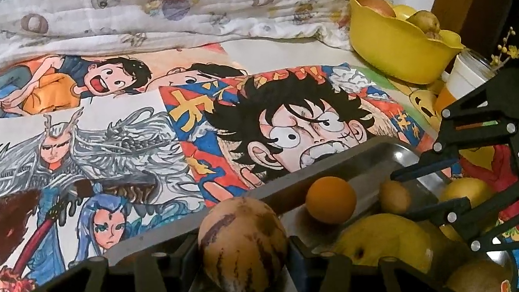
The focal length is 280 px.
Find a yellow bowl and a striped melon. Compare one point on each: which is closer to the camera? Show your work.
Yellow bowl: pixel (390, 44), depth: about 32.7 cm
Striped melon: pixel (243, 240), depth: about 13.2 cm
Compare the depths: 13.2 < 32.7
Closer: striped melon
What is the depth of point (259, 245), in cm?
13.2
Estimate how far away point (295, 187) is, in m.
0.204
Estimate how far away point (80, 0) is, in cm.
24.5
